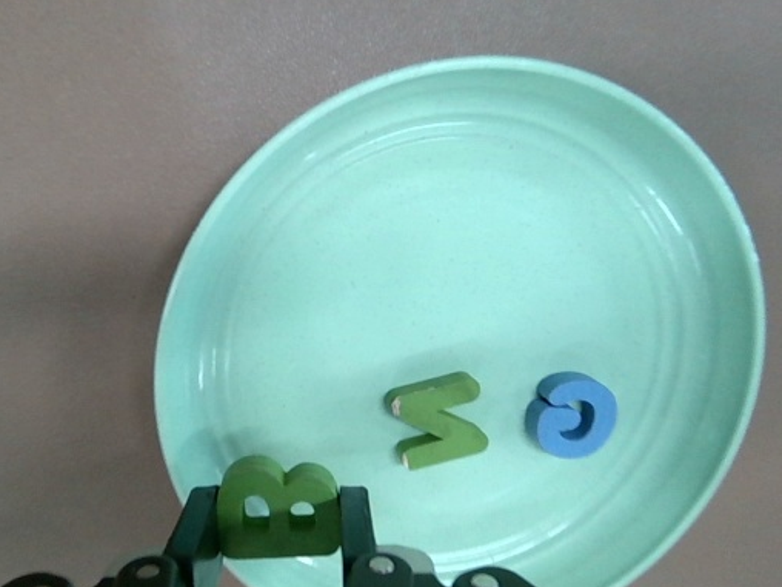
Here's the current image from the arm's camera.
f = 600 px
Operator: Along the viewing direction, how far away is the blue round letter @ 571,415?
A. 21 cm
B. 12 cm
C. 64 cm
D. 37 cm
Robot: A
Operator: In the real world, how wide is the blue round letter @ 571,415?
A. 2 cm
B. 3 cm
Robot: B
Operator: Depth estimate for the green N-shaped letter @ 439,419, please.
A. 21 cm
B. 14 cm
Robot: A
